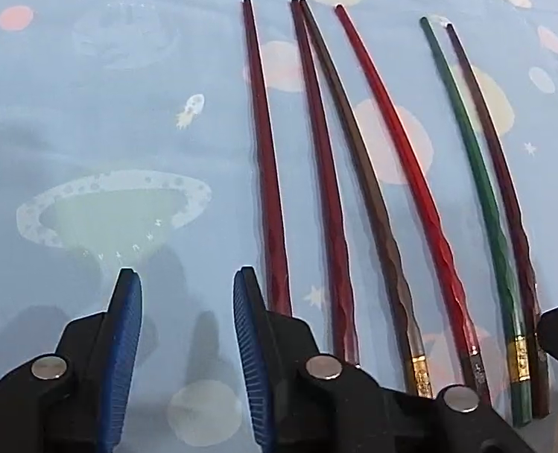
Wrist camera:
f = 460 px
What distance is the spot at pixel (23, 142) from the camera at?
Approx. 16.6 centimetres.
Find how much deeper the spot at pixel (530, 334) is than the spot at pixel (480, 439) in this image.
Approx. 12.0 centimetres.
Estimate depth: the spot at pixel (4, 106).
Approx. 17.0 centimetres.
